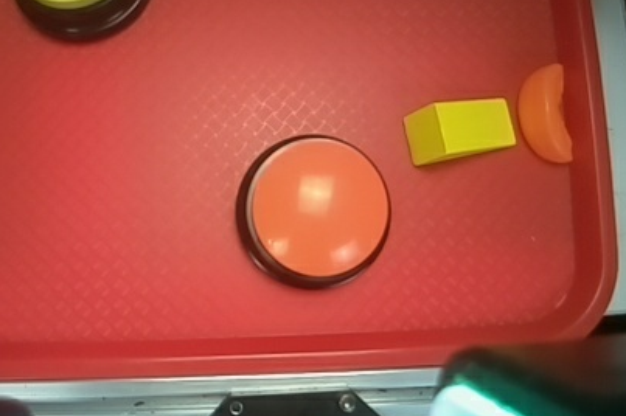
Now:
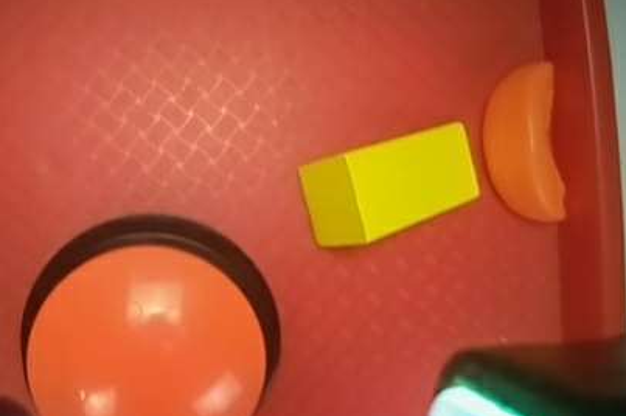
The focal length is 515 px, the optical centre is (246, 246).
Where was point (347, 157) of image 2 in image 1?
[436, 104]
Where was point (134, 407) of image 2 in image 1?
[312, 228]
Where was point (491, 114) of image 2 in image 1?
[523, 94]
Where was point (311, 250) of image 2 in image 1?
[409, 168]
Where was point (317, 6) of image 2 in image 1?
[417, 27]
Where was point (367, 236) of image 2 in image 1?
[447, 150]
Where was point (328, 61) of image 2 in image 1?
[423, 58]
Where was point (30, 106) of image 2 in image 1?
[248, 73]
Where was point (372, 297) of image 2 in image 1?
[446, 200]
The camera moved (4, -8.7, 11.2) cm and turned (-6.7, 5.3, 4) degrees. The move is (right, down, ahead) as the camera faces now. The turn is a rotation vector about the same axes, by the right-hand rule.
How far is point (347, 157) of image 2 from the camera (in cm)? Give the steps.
In image 1: (436, 104)
Lens distortion: small
Without the rotation = (436, 104) rotated by (6.7, -5.3, -4) degrees = (378, 30)
Parallax in y = 30 - 157 = -127 px
Pixels from centre = 30 - 246 = -216 px
Depth = (focal length * move down - pixels from centre * move ahead) / parallax = (515 * (-8.7) - (-216) * 11.2) / (-127) = (-4480.5 - (-2419.2)) / (-127) = -2061.3 / (-127) = 16.2 cm
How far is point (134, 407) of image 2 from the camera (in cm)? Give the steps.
In image 1: (312, 228)
Lens distortion: small
Without the rotation = (312, 228) rotated by (6.7, -5.3, -4) degrees = (261, 165)
Parallax in y = 165 - 407 = -242 px
Pixels from centre = 165 - 246 = -81 px
Depth = (focal length * move down - pixels from centre * move ahead) / parallax = (515 * (-8.7) - (-81) * 11.2) / (-242) = (-4480.5 - (-907.2)) / (-242) = -3573.3 / (-242) = 14.8 cm
